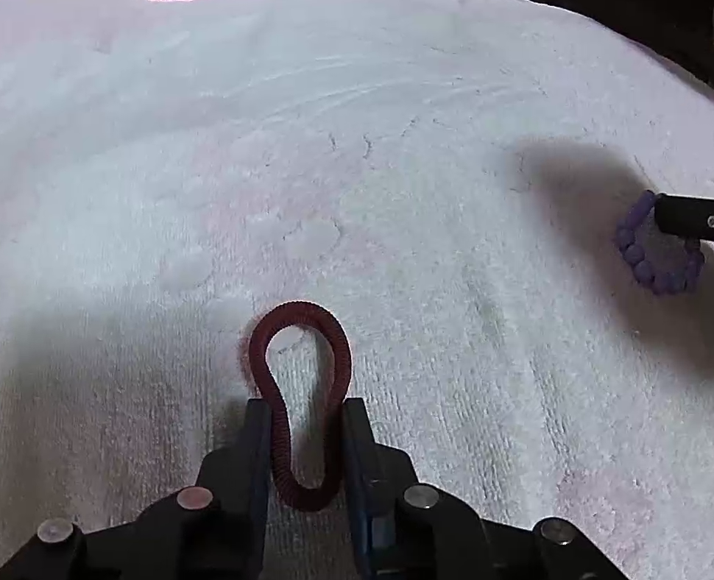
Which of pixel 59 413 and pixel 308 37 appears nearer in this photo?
pixel 59 413

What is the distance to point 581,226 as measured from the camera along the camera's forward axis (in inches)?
7.36

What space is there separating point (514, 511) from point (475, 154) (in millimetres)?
163

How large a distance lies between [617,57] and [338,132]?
383 mm

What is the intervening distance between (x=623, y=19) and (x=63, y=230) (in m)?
1.012

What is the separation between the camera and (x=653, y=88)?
33.9cm

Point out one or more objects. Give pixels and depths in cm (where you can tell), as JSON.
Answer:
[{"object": "dark maroon coiled band", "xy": [299, 316]}, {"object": "pale pink towel", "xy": [152, 158], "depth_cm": 19.9}, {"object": "purple bracelet", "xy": [646, 262]}]

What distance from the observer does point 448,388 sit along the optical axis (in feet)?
0.444

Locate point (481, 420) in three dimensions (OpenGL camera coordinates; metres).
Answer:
(0.038, -0.039, -0.129)

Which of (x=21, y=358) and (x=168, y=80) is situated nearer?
(x=21, y=358)

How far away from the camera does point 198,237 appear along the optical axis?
0.170 metres

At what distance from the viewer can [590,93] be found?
29.4cm

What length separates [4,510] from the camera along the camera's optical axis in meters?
0.097

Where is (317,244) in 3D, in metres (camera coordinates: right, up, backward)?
(-0.015, 0.017, -0.169)

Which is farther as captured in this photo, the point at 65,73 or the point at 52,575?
the point at 65,73

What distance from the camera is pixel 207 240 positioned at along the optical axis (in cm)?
16.9

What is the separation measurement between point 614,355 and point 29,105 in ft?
1.336

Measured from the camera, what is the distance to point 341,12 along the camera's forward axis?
0.368 metres
